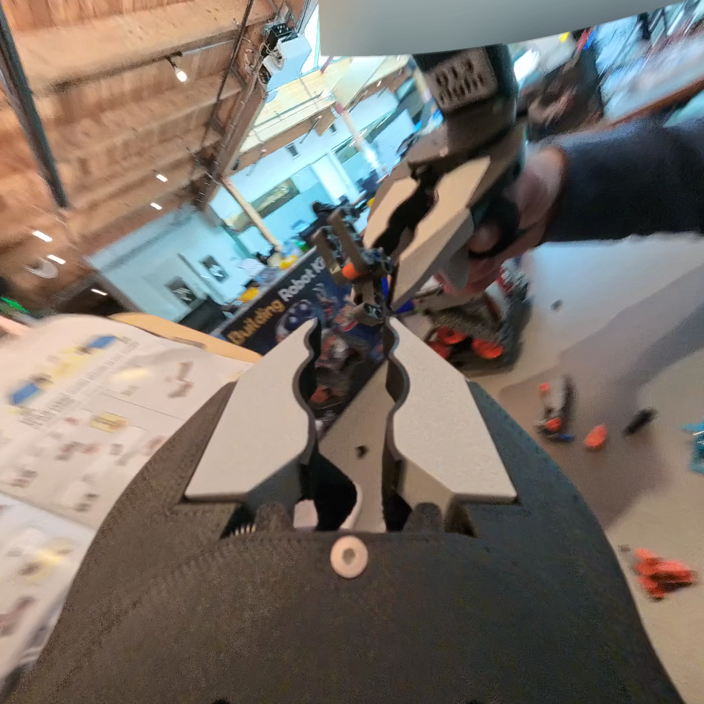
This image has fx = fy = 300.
A string stretched from pixel 589,365 to pixel 409,164 would measure 10 inches.
Comparing pixel 589,365 with pixel 55,202, the object at greater depth is pixel 55,202.
Seen from the camera, pixel 212,567 lies at a depth of 2 inches.
In camera coordinates, pixel 409,164 has a depth of 8 inches.
Pixel 660,558 lies at roughly 7 inches from the camera.
Between pixel 267,373 and pixel 576,333, the more distant from the lens is pixel 576,333.
